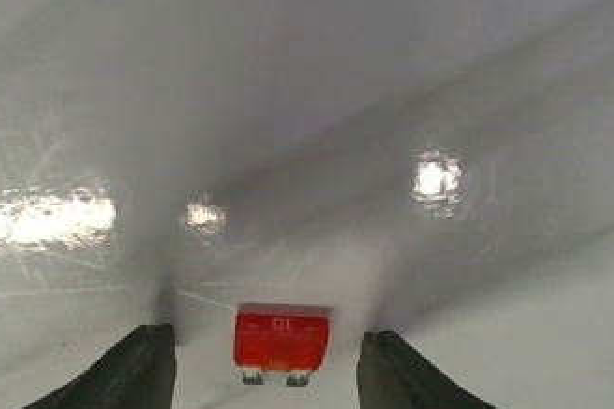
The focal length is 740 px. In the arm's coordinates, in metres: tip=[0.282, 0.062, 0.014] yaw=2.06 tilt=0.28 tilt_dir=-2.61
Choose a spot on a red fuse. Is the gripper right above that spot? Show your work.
Red fuse: pixel (277, 338)
Where the gripper would land: (251, 343)
Offset right in the picture ≈ 0.005 m
Offset up in the picture ≈ 0.002 m
Picture right, in the arm's axes = (cos(yaw), sin(yaw)) = (cos(2.06), sin(2.06)) = (-0.470, 0.883)
Picture up, in the arm's axes = (-sin(yaw), cos(yaw)) = (-0.883, -0.470)
Move = offset right × picture right + offset up × picture up = 0.005 × (-0.470, 0.883) + 0.002 × (-0.883, -0.470) = (-0.004, 0.003) m
Target = tip + move = (0.282, 0.062) + (-0.004, 0.003) = (0.278, 0.065) m
Distance to move = √((-0.004)² + 0.003²) = 0.005 m
Lined up (within 0.02 m)? 0.005 < 0.02, so yes
